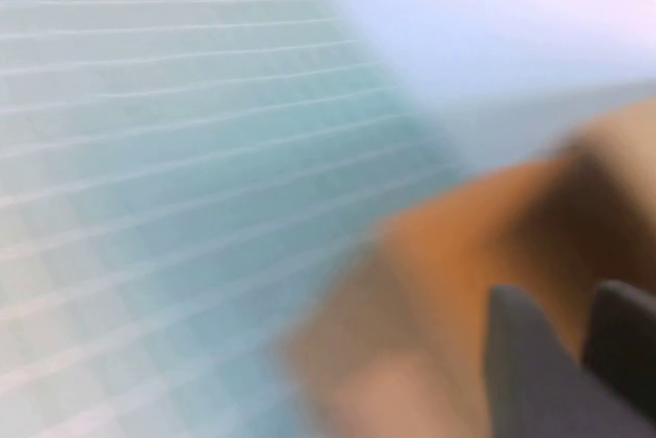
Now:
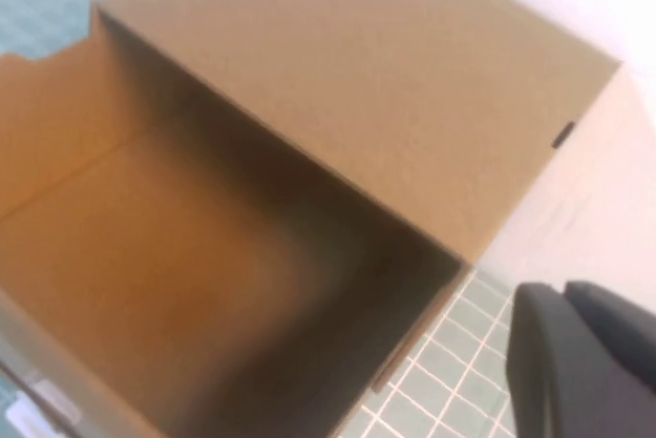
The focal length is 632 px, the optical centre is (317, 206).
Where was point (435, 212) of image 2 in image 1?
out of view
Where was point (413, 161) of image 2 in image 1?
out of view
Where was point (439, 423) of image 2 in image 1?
out of view
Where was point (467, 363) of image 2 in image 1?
out of view
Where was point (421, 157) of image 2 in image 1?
out of view
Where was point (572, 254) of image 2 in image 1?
out of view
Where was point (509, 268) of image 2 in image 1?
out of view
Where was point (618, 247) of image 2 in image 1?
out of view
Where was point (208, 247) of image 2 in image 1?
hidden
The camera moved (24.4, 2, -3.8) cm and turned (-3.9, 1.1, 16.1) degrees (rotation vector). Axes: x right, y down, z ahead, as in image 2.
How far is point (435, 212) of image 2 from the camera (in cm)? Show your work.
Same point in image 1: out of view, so can't triangulate
Depth by eye ≈ 32.8 cm
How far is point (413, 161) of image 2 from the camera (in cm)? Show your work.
Same point in image 1: out of view, so can't triangulate
Depth by eye ≈ 35.6 cm
